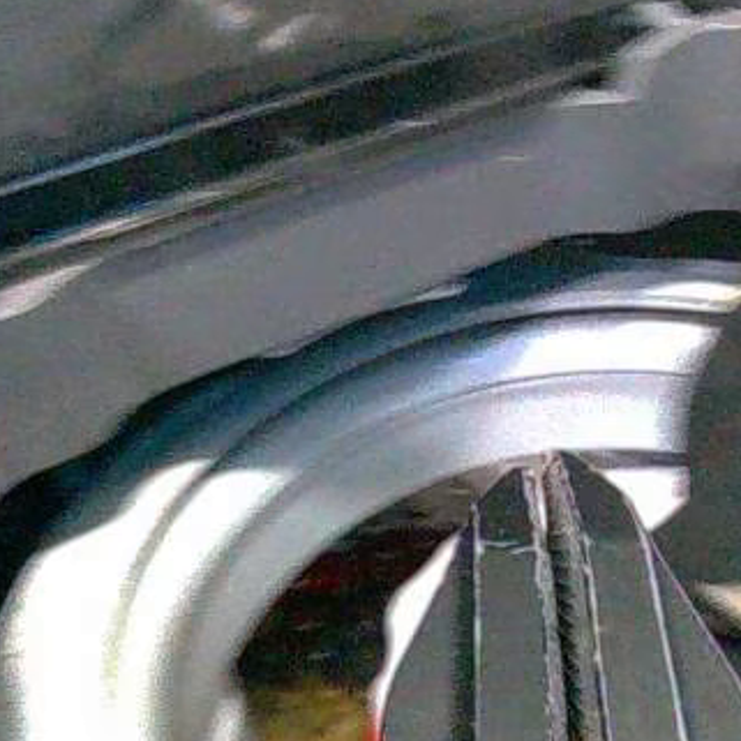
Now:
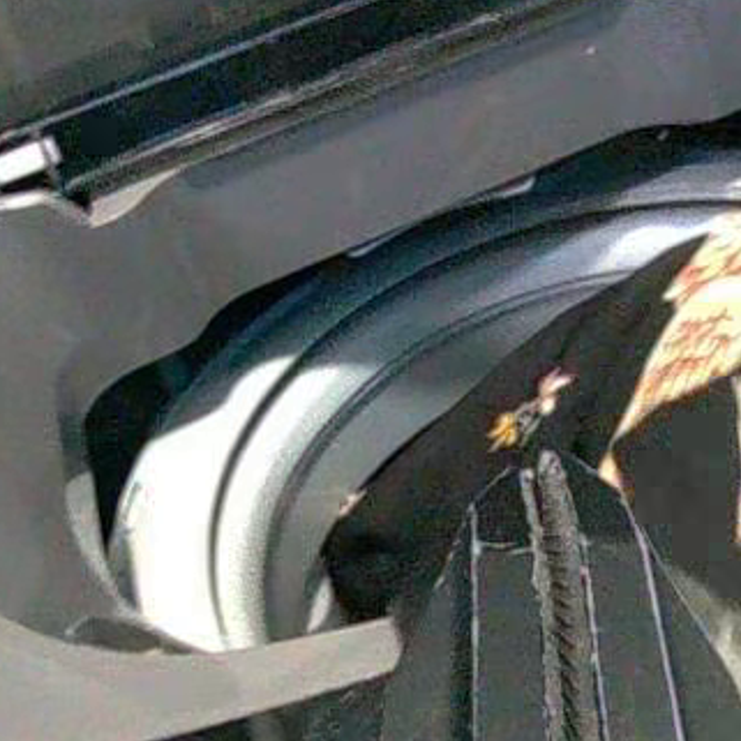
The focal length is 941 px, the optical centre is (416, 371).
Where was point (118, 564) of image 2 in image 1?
[0, 694]
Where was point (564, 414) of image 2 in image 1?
hidden
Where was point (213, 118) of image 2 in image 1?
[124, 214]
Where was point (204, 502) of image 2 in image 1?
[105, 615]
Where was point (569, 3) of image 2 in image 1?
[493, 112]
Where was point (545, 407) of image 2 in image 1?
hidden
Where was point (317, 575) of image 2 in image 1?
[223, 698]
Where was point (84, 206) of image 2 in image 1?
out of view
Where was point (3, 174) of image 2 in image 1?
out of view
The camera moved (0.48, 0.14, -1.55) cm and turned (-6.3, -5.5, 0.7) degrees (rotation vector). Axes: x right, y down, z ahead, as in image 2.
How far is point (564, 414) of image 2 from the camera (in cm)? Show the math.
Match in image 1: hidden, so can't triangulate
Depth by eye ≈ 40.0 cm
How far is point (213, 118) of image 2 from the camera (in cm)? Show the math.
Match in image 1: (124, 214)
Lens distortion: small
With the camera's turn undone = (124, 214) rotated by (6.3, 5.5, -0.7) degrees = (212, 114)
Shift in y = 114 - 118 = -4 px, too small to triangulate
Depth by eye ≈ 40.0 cm
